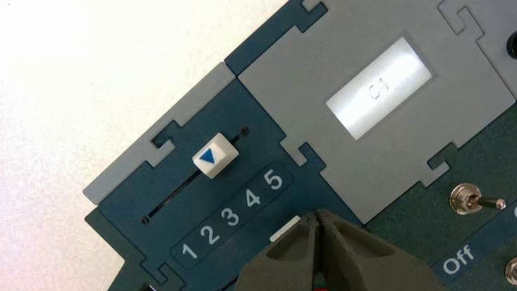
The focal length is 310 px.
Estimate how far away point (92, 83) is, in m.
0.23
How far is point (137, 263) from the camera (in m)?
0.17
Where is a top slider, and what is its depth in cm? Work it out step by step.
Pixel: (214, 156)
Opposite edges: (200, 171), (229, 142)
Apparent size = sqrt((229 - 200)^2 + (171 - 142)^2) = 41 px
Real size ≈ 1.9 cm
Depth = focal length * real size / apparent size = 310 * 1.9 / 41 = 14.4 cm
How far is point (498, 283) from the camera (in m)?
0.17
